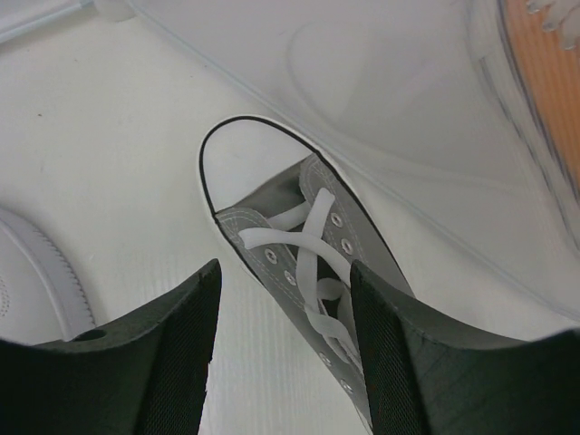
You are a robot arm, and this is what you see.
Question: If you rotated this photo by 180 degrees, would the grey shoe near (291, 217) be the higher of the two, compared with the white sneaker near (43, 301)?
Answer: No

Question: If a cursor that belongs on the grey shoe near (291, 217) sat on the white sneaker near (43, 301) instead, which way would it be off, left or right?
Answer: Left

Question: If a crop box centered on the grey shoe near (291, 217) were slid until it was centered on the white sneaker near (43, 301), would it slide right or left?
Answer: Left

